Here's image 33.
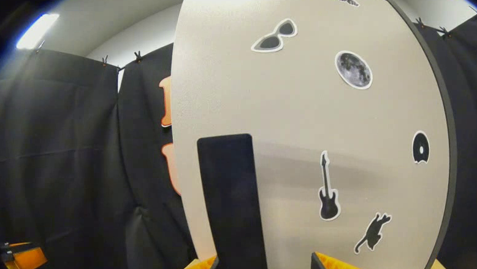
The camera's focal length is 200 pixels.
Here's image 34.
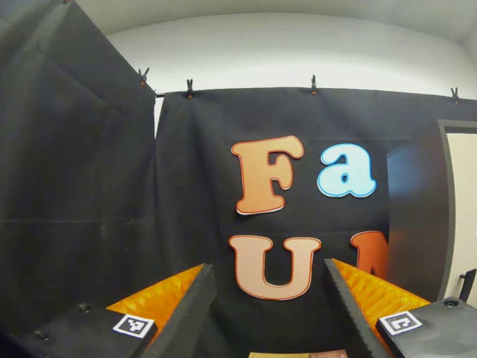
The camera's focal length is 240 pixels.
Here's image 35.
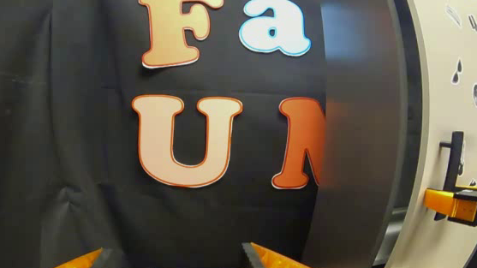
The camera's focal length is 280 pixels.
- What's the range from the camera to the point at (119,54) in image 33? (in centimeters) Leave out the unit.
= 83.6
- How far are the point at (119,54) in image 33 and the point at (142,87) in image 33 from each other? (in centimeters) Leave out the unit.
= 40.9
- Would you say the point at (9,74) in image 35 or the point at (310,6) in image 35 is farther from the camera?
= point at (310,6) in image 35
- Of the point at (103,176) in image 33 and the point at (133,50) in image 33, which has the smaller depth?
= point at (103,176) in image 33
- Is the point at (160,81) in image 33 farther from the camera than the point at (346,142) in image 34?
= no
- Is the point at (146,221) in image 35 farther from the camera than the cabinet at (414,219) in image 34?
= yes
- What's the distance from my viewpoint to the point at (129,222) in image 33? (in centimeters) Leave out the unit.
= 49.4
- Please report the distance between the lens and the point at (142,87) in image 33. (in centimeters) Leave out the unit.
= 70.8
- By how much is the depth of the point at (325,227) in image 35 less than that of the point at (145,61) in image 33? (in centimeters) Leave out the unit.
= 11.6
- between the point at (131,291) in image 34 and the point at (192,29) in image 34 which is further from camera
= point at (192,29) in image 34
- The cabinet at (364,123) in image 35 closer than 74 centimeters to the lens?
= yes
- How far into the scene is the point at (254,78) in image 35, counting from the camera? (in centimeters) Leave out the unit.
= 80.0
